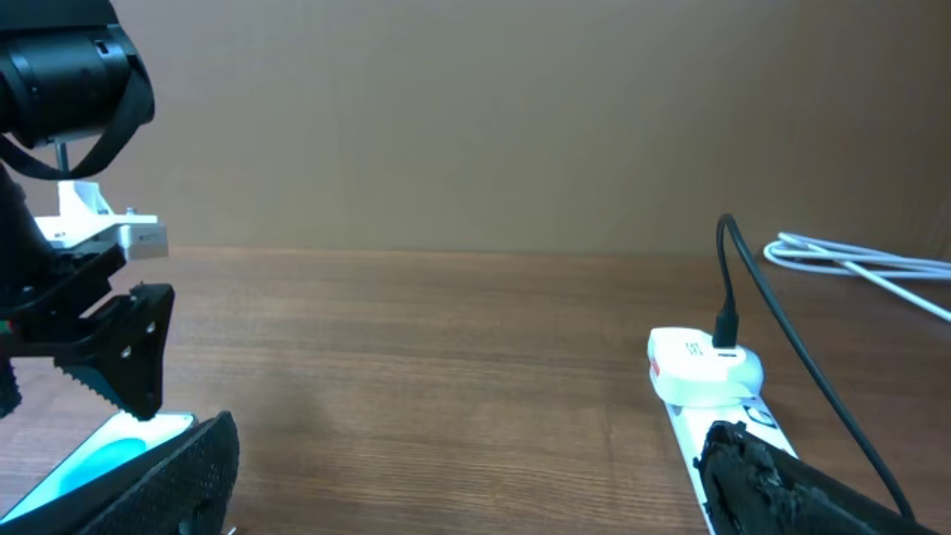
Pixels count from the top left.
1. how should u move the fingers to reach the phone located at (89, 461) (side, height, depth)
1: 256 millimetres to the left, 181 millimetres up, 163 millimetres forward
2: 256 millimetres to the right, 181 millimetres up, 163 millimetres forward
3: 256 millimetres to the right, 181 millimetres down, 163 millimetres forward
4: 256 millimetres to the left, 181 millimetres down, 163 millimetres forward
4: 256 millimetres to the left, 181 millimetres down, 163 millimetres forward
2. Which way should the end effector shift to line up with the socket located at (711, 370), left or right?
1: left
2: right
2: right
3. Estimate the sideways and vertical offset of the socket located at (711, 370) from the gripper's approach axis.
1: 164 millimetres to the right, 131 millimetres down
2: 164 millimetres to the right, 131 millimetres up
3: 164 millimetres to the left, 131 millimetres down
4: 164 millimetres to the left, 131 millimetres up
1: 164 millimetres to the right, 131 millimetres down
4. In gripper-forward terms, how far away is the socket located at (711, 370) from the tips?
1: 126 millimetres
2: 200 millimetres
2: 200 millimetres
